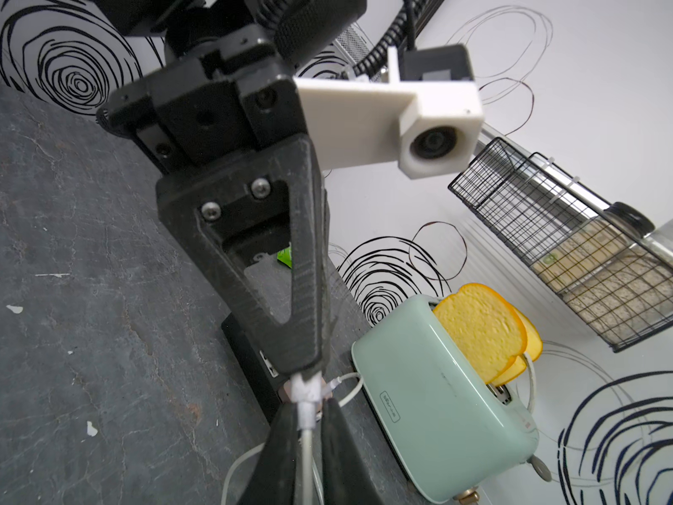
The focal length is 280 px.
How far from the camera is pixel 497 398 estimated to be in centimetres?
37.1

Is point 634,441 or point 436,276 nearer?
point 634,441

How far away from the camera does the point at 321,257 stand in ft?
0.338

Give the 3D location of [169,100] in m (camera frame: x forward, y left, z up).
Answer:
(0.091, 0.057, 0.048)

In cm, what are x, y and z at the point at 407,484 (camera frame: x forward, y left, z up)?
(40.3, -9.6, -29.8)

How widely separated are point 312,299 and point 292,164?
4.8cm

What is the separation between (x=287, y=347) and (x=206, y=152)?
7.7cm

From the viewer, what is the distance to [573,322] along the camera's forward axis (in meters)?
0.489

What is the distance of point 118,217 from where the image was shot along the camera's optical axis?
0.350 m

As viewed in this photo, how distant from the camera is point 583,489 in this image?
1.498 ft

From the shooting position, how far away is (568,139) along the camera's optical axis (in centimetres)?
51.7

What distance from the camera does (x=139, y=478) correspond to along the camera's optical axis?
20.4cm

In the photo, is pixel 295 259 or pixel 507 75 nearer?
pixel 295 259

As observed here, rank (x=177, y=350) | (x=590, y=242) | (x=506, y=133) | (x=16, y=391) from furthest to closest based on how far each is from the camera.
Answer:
(x=506, y=133) > (x=590, y=242) > (x=177, y=350) > (x=16, y=391)

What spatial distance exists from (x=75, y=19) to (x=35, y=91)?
0.430 feet

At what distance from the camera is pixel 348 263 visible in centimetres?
74.7

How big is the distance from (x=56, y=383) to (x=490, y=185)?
0.647m

